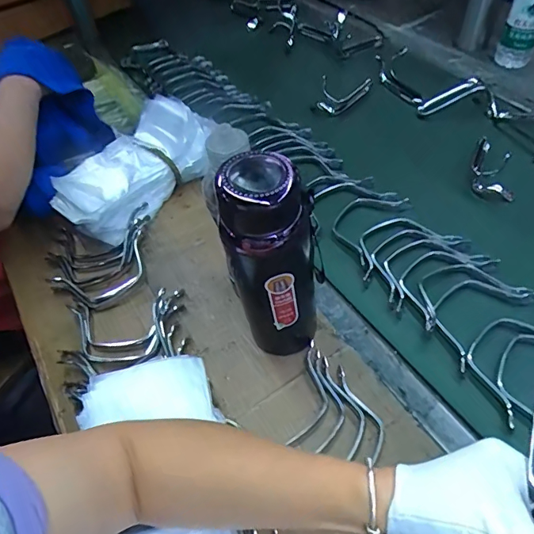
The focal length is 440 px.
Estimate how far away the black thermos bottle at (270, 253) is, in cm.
42.7
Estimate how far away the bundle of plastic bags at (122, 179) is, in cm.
66.2
